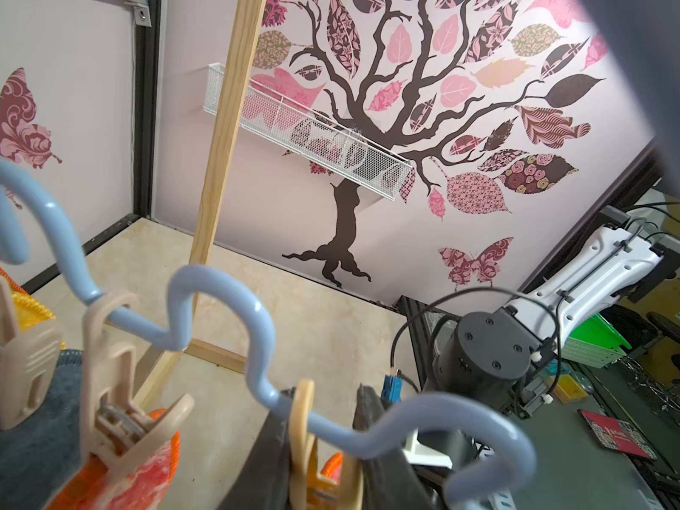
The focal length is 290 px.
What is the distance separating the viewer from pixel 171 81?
58.4cm

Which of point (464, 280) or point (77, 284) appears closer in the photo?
point (77, 284)

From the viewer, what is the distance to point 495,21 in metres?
0.517

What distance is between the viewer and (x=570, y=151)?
2.076 ft

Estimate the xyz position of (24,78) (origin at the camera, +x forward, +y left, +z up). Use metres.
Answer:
(0.360, 0.442, 0.231)

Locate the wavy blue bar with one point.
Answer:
(219, 287)

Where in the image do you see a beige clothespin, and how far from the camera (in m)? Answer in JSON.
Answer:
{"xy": [302, 432], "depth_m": 0.075}

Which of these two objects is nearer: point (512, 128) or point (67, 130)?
point (67, 130)

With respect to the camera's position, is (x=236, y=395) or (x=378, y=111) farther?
(x=378, y=111)

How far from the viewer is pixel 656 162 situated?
2.030 feet

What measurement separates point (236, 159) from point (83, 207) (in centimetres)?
32.0

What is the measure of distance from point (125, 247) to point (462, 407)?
70.5 cm

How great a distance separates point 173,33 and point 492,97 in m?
0.656

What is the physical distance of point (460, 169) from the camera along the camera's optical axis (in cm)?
65.7

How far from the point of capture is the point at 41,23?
0.356 metres

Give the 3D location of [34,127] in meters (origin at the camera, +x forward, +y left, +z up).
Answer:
(0.393, 0.463, 0.181)

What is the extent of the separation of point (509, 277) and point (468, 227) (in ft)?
0.642

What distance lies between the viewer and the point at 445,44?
536 mm

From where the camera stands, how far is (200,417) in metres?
0.399
